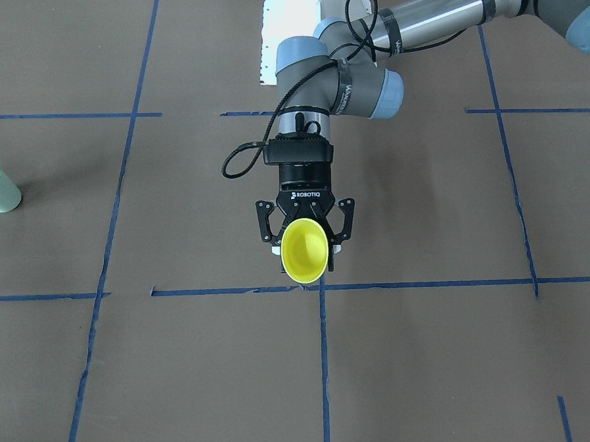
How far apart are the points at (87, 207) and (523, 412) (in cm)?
88.3
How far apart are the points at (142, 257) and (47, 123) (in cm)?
39.1
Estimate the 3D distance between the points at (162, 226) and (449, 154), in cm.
60.1
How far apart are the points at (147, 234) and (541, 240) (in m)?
0.76
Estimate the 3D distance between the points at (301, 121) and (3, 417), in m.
0.67
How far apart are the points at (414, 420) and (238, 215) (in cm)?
49.2
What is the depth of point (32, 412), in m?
0.73
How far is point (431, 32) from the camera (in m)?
0.77
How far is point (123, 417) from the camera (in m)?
0.73
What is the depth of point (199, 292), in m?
0.82
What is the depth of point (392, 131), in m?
0.98
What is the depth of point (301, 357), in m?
0.78
